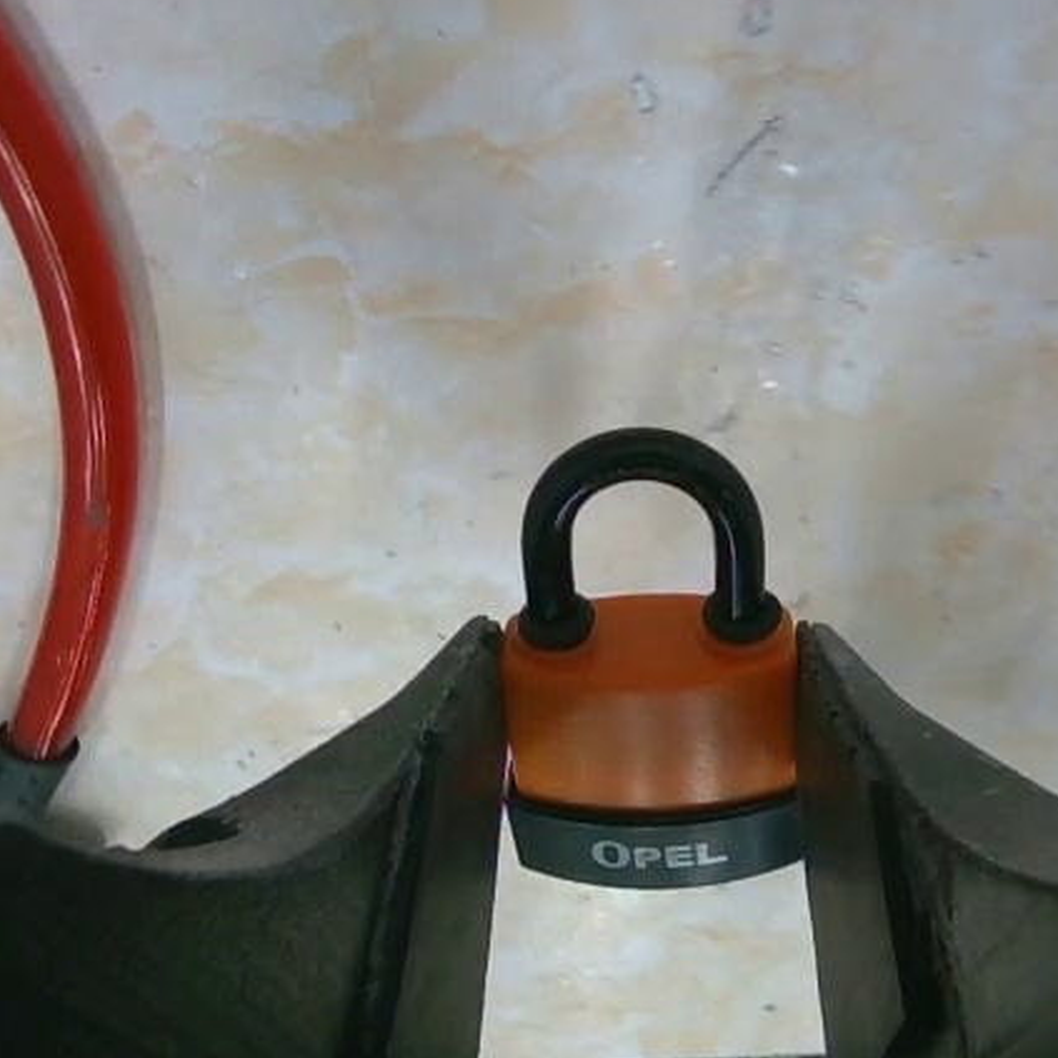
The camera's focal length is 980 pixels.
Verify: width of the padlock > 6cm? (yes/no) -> no
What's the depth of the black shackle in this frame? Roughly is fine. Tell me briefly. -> Somewhere near 12cm.
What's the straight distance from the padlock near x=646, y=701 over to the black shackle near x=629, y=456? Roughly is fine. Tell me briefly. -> Estimated: 3cm.
